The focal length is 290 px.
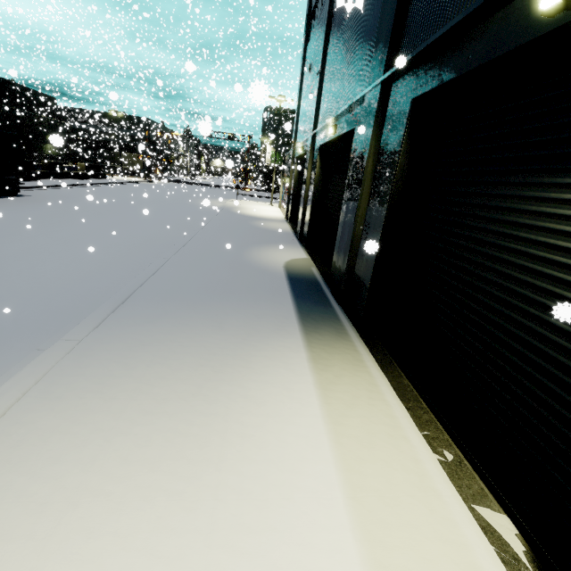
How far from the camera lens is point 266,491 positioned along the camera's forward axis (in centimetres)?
280

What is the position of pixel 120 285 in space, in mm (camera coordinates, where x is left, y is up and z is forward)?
(4270, -12, 7406)

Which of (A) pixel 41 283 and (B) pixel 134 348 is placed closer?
(B) pixel 134 348

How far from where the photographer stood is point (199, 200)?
30281 millimetres

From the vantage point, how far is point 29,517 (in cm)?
238

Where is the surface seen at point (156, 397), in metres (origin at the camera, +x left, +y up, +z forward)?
(1.69, -1.47, 3.74)

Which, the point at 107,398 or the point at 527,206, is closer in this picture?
the point at 527,206

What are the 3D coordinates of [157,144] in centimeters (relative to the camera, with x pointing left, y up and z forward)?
(2543, 2792, 5672)

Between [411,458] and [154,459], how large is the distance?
286 cm

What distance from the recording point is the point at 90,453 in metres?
2.95

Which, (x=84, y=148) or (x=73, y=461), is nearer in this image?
(x=73, y=461)

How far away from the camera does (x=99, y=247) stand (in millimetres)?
10594

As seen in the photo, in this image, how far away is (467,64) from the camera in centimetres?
357

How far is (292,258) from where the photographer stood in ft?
36.7

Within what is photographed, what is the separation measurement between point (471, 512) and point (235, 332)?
4.11m

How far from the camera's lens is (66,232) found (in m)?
12.1

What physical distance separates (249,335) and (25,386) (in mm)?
3208

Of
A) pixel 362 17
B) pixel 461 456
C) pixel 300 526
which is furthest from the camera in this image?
pixel 362 17

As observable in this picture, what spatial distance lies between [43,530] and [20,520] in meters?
0.23

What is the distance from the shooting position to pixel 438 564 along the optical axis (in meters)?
2.39

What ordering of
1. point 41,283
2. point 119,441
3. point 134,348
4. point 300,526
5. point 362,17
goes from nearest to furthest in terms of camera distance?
point 300,526, point 119,441, point 134,348, point 41,283, point 362,17

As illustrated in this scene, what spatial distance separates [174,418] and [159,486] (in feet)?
2.69

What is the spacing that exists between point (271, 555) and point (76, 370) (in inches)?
137
